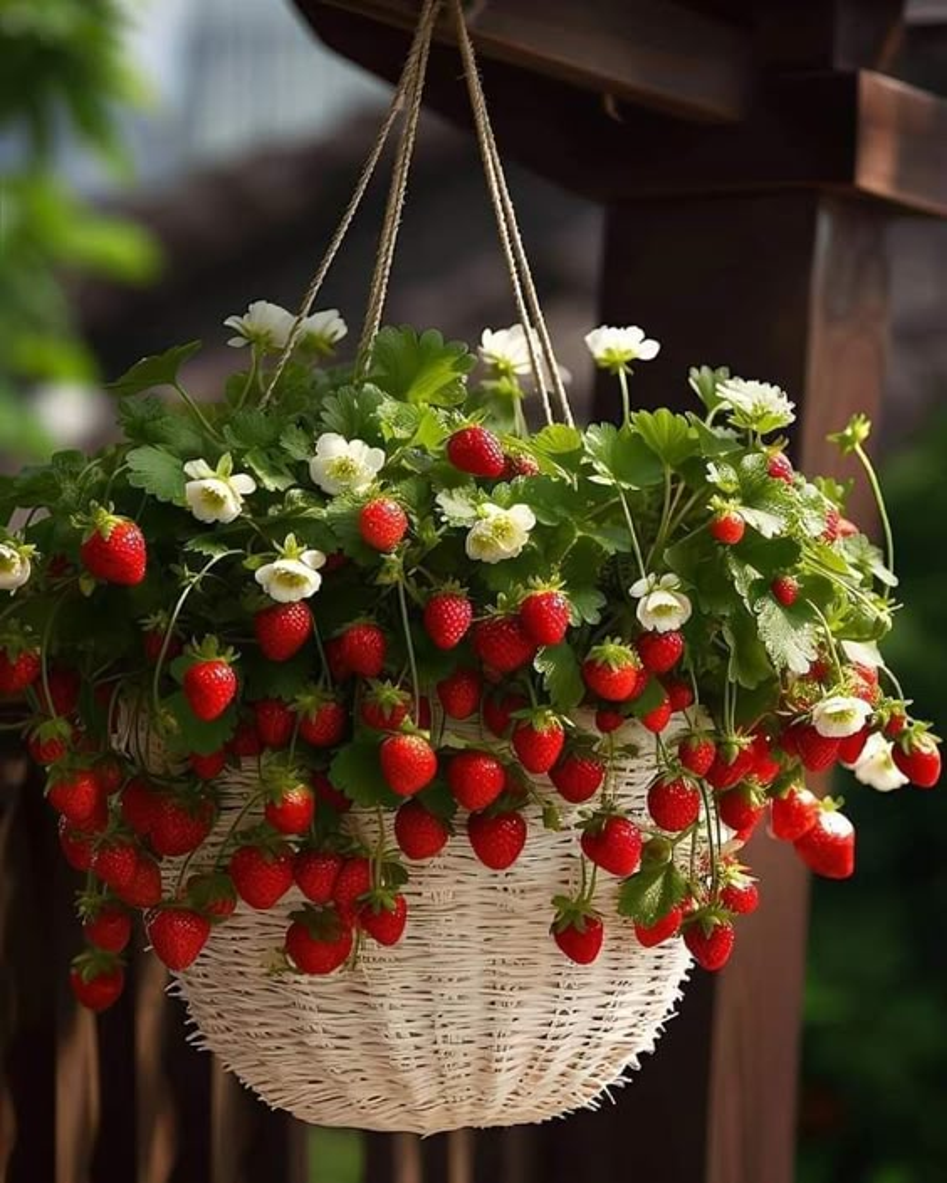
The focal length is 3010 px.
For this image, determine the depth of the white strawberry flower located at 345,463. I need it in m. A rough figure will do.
about 1.5 m

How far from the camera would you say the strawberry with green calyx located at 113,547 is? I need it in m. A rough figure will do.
about 1.5 m

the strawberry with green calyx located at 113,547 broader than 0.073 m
no

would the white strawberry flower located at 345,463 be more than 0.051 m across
no

